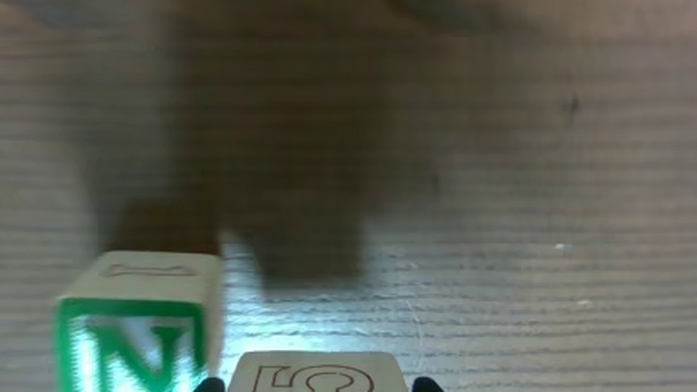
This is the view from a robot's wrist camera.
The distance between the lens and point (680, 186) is 14.1 cm.
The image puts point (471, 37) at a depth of 12.6 cm.
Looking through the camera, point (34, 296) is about 12.3 cm away.
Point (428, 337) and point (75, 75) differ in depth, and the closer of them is point (75, 75).
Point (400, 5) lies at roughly 12.3 cm from the camera.
